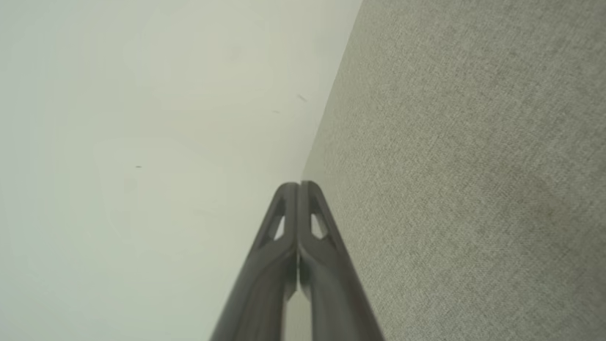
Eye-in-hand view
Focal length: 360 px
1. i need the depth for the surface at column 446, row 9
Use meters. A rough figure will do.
around 0.22m
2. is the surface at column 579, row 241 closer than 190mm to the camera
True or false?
true
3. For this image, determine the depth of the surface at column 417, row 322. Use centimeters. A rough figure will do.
around 20cm
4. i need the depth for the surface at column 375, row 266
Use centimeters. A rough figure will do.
around 25cm
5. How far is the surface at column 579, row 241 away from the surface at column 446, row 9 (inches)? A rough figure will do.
around 6in
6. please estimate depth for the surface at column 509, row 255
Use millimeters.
around 149mm
